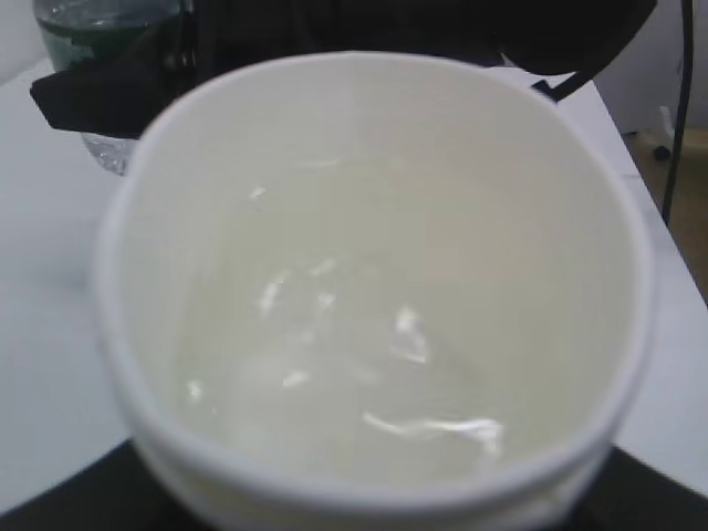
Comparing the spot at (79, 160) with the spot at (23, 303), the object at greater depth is the spot at (79, 160).
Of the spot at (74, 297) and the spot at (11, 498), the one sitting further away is the spot at (74, 297).
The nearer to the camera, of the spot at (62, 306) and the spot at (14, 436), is the spot at (14, 436).
